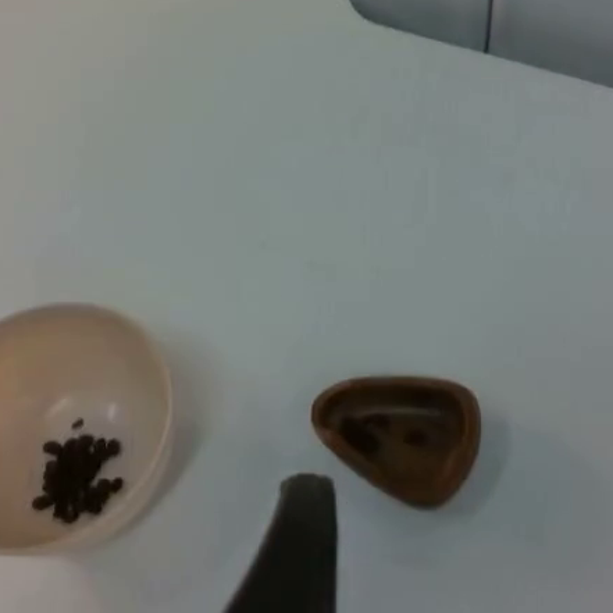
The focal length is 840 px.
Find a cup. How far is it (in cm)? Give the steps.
Pixel: (398, 437)
Edge pixels: (320, 438), (480, 445)
Apparent span = √((480 - 320)² + (445 - 438)²) = 160 px
Physical span ≈ 8.6 cm
Depth = focal length · physical span / apparent span = 840 · 8.6 / 160 = 45.1 cm
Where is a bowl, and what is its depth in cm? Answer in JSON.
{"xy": [38, 426], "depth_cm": 51.7}
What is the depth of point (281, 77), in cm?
66.4
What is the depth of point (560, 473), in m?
0.47
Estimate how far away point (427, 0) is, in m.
0.66
